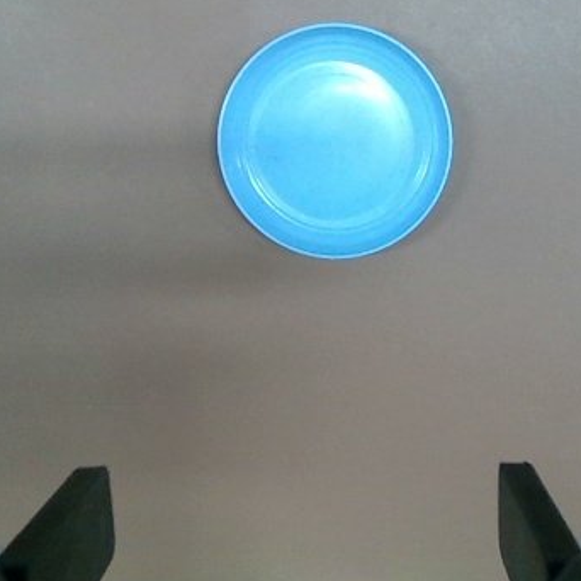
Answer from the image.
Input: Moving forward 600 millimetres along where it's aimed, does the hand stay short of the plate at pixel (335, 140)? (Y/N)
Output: N
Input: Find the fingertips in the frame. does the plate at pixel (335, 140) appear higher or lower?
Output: higher
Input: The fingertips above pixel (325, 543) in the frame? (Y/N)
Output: Y
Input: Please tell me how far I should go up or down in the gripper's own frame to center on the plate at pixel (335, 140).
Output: 94 millimetres up
